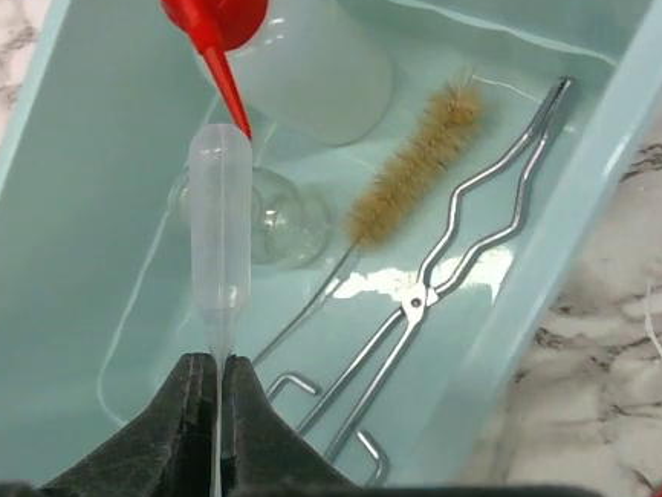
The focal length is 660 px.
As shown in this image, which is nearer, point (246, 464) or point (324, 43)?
point (246, 464)

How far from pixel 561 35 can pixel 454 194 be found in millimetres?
85

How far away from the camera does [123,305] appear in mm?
350

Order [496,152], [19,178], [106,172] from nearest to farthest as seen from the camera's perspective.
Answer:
[19,178] → [106,172] → [496,152]

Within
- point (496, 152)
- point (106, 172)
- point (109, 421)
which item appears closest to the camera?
point (106, 172)

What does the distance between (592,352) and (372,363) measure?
0.329ft

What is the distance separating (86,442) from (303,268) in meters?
0.145

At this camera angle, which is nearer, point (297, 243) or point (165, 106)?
point (165, 106)

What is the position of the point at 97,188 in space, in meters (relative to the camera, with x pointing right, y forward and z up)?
(-0.109, 0.300, 0.028)

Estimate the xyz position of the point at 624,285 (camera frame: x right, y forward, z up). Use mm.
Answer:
(125, 303, -16)

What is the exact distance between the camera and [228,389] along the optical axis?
0.121 meters

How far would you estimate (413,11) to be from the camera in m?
0.308

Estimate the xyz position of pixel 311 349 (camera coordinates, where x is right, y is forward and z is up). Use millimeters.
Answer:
(-12, 354, -54)

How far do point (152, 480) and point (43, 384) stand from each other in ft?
0.921

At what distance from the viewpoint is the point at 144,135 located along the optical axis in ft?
1.020

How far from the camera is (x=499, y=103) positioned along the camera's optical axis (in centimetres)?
32.5

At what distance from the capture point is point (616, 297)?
0.304m

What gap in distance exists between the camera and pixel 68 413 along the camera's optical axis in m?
0.330

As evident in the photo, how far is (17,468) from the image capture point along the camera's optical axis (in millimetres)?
272

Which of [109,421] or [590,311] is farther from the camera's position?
[109,421]

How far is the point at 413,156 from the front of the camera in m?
0.329

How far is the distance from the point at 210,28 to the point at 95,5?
66 millimetres

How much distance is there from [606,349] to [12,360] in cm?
27.2
